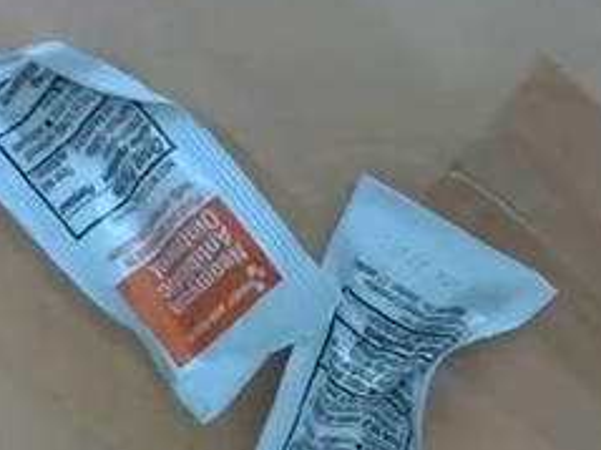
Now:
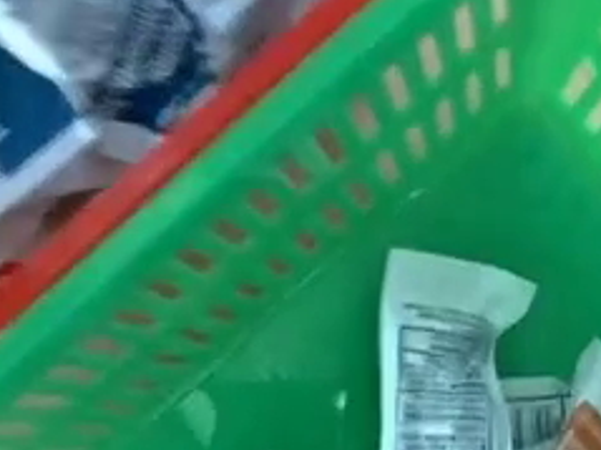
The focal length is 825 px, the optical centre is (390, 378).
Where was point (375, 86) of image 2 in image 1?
out of view
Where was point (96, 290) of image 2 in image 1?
out of view
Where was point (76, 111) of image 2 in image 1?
out of view
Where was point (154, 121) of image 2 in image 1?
out of view
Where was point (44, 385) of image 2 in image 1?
out of view
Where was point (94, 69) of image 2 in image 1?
out of view
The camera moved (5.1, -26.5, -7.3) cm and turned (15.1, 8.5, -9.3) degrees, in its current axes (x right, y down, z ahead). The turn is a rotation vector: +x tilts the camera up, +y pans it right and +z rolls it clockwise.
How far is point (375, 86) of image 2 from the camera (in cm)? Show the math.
In image 1: out of view, so can't triangulate
Depth by eye ≈ 12.4 cm
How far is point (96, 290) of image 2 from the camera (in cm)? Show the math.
In image 1: out of view, so can't triangulate
Depth by eye ≈ 11.7 cm
